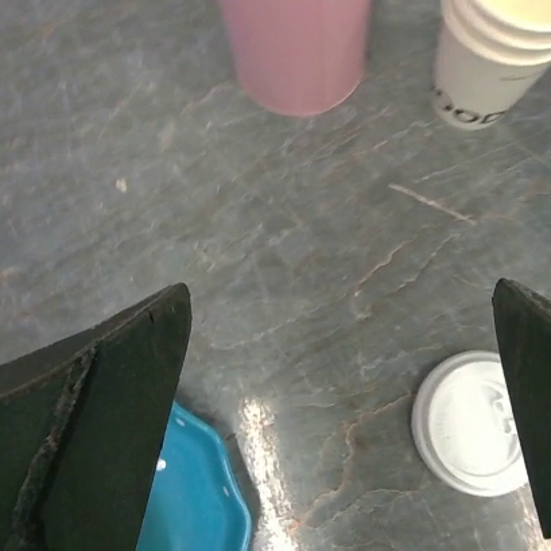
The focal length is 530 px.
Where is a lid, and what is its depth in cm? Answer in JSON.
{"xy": [464, 429], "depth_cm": 33.6}
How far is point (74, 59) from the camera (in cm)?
42.3
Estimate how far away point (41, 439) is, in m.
0.077
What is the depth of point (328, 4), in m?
0.301
